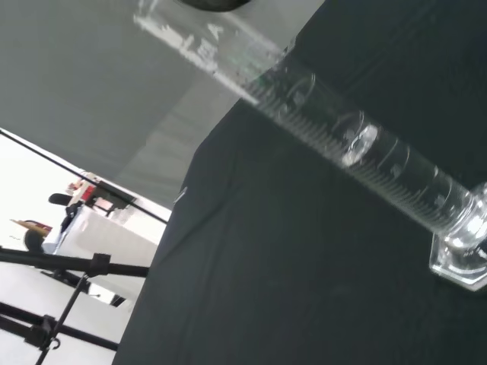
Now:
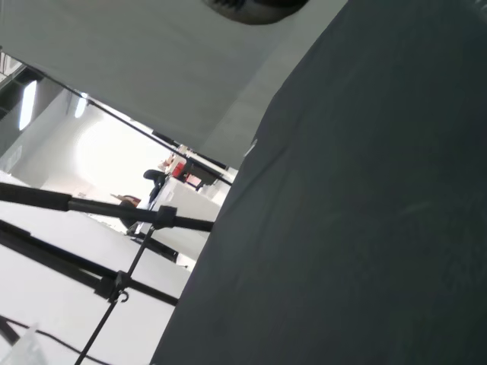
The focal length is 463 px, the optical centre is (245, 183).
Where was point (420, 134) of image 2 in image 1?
[338, 226]
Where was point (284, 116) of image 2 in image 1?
[214, 171]
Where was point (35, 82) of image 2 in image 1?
out of view
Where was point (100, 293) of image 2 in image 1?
[32, 341]
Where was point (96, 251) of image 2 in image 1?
[3, 287]
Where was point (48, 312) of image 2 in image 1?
out of view
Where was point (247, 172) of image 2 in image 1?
[180, 223]
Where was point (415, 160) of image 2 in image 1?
[335, 248]
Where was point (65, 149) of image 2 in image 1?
out of view
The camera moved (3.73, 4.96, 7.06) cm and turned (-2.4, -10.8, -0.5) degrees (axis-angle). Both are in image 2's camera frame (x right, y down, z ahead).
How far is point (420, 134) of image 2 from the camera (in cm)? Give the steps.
Same point in image 1: (338, 226)
Lens distortion: small
Without the rotation = (338, 226) rotated by (2.4, 10.8, 0.5) degrees = (433, 210)
Disparity in y = 210 - 134 = 76 px
Pixels from centre = 210 - 183 = 27 px
Depth = (focal length * move down - pixels from centre * move ahead) / disparity = (463 * 4.96 - 27 * 7.06) / 76 = (2296.48 - 190.62) / 76 = 2105.86 / 76 = 27.7 cm
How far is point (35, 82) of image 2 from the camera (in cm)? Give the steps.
Same point in image 1: out of view, so can't triangulate
Depth: about 810.0 cm
